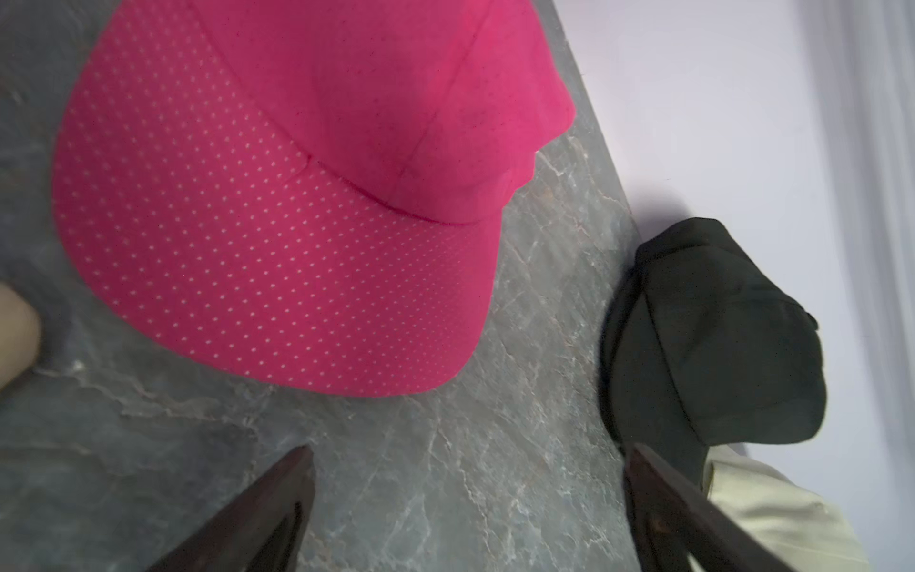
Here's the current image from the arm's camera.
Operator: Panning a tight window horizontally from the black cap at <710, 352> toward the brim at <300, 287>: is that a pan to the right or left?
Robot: left
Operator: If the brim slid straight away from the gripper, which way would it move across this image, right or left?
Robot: left
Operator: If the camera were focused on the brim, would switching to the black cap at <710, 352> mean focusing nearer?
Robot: no
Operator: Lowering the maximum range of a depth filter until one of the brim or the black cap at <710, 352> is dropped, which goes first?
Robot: the black cap
